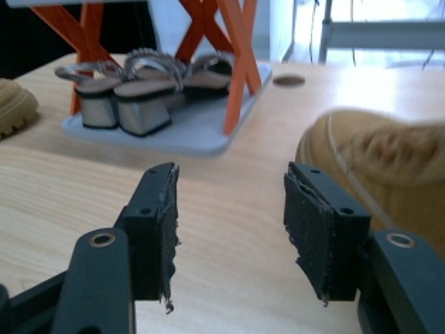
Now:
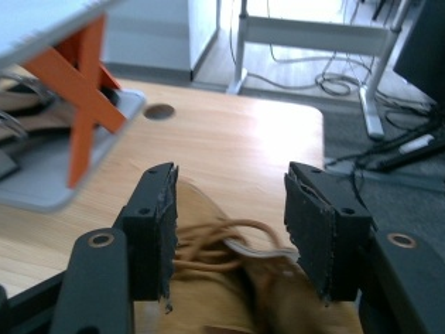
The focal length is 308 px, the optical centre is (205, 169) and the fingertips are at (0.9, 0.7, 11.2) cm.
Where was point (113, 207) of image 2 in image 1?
[264, 154]
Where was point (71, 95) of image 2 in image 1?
[236, 39]
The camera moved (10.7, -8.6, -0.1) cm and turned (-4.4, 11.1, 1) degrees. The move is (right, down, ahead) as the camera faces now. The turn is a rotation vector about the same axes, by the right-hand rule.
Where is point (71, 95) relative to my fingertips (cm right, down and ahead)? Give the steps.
In image 1: (236, 39)
Lens distortion: small
With the camera's turn undone = (236, 39) rotated by (4.4, -11.1, -1) degrees = (174, 10)
Parallax in x = 174 - 71 = 103 px
Pixels from centre = 174 - 205 = -31 px
Depth = (focal length * move right - pixels from centre * move ahead) / parallax = (308 * 10.7 - (-31) * (-0.1)) / 103 = (3295.6 - 3.1) / 103 = 3292.5 / 103 = 32.0 cm
Right of the camera = (x - centre x) * depth / focal length = (71 - 205) * 32.0 / 308 = -13.9 cm
Down from the camera = (y - centre y) * depth / focal length = (95 - 169) * 32.0 / 308 = -7.7 cm
Offset = (right, down, depth) - fingertips = (-13.9, -7.7, 32.0) - (0.9, 0.7, 11.2) = (-14.8, -8.4, 20.8) cm
Would the fingertips close on that exact spot? no
